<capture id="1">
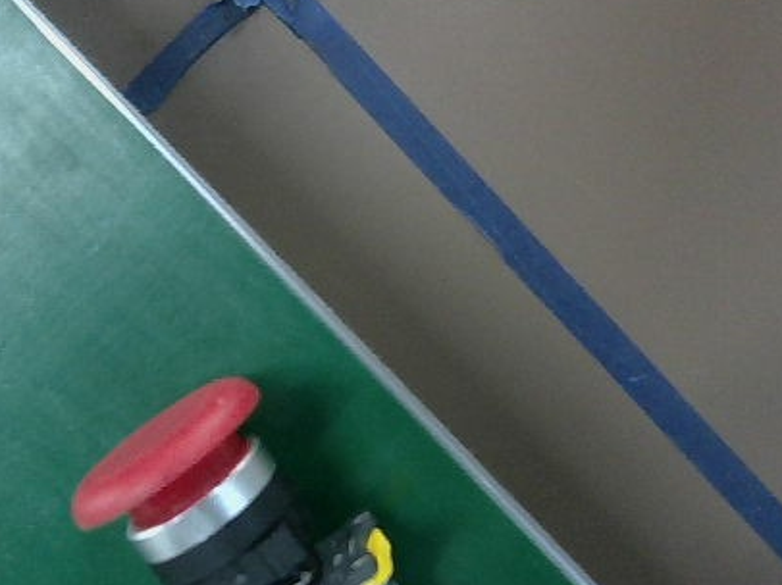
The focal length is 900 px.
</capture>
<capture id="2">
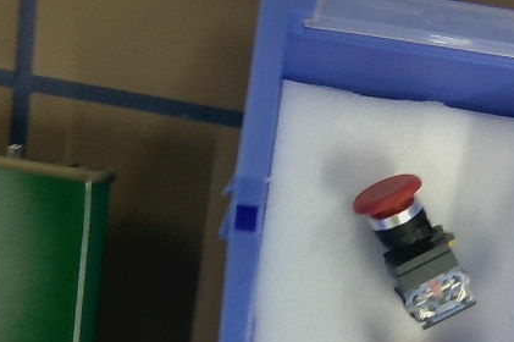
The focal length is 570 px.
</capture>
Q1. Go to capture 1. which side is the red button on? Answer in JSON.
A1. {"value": "left"}

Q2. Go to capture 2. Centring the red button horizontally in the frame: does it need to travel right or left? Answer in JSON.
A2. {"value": "left"}

